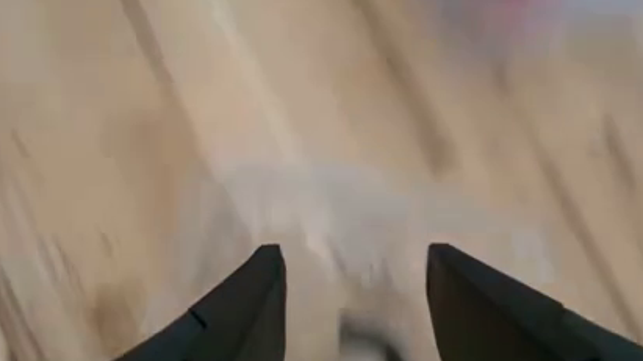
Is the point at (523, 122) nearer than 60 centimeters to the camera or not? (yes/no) Yes
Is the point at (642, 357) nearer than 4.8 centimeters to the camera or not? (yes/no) No
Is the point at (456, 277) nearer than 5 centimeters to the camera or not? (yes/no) No
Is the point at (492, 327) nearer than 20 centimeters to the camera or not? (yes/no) Yes
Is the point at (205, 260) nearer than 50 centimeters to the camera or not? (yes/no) Yes
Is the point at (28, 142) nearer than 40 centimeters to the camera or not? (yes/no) Yes
